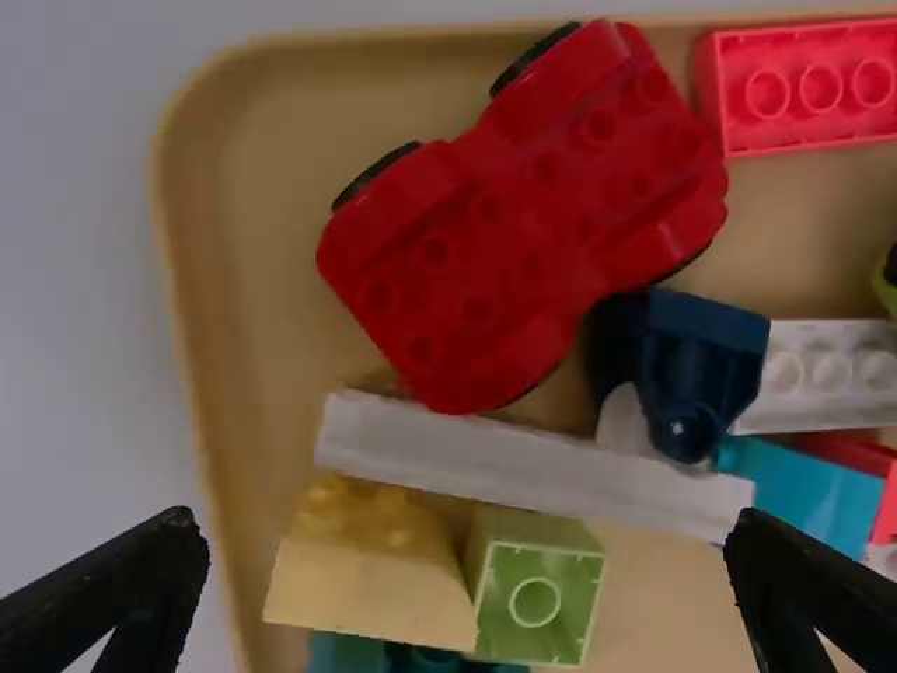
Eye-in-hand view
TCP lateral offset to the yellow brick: 2.0 cm left
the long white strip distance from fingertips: 3.8 cm
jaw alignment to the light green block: 1.9 cm right / 4.3 cm down
